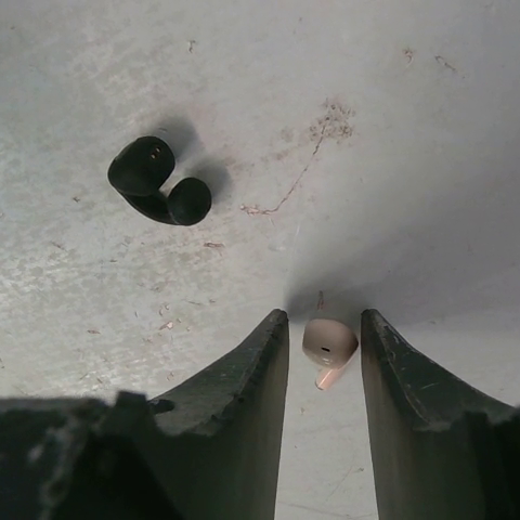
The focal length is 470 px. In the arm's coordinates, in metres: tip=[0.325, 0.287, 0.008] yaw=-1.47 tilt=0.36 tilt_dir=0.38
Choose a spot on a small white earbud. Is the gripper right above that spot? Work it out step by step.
Small white earbud: pixel (328, 343)
Where the gripper would land: (322, 316)
Gap right in the picture ≈ 0.002 m
Gap up in the picture ≈ -0.006 m
Picture right, in the arm's axes = (cos(yaw), sin(yaw)) = (cos(-1.47), sin(-1.47)) = (0.101, -0.995)
Picture up, in the arm's axes = (-sin(yaw), cos(yaw)) = (0.995, 0.101)
Move = gap right * picture right + gap up * picture up = 0.002 * (0.101, -0.995) + (-0.006) * (0.995, 0.101) = (-0.006, -0.003) m
New position = tip + move = (0.325, 0.287) + (-0.006, -0.003) = (0.319, 0.284) m
Distance to move = sqrt((-0.006)^2 + (-0.003)^2) = 0.007 m
Lined up (within 0.02 m)? 0.007 < 0.02, so yes
